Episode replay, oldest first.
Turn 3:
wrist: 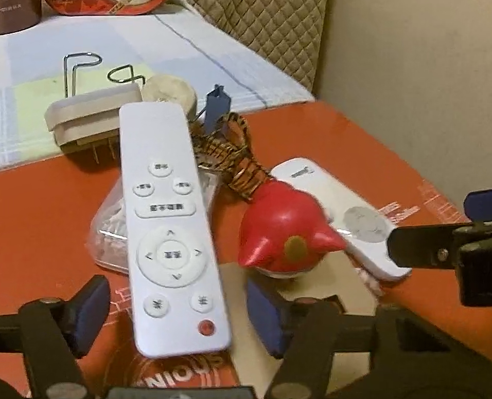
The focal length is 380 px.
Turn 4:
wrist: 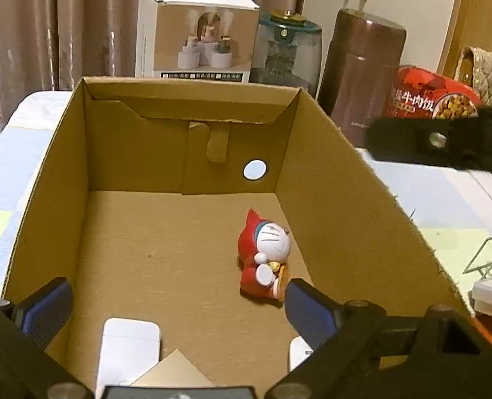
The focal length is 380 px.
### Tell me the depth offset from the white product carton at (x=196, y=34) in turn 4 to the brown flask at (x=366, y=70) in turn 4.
0.081m.

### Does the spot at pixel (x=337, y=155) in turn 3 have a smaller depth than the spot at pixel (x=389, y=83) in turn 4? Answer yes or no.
Yes.

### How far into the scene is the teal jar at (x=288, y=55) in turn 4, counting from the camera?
0.490m.

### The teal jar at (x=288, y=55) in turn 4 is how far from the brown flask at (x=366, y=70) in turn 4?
0.117m.

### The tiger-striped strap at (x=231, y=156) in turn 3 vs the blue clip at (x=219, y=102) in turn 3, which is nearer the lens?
The tiger-striped strap.

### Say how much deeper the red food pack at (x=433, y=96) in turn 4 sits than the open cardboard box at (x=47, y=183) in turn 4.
0.378m.

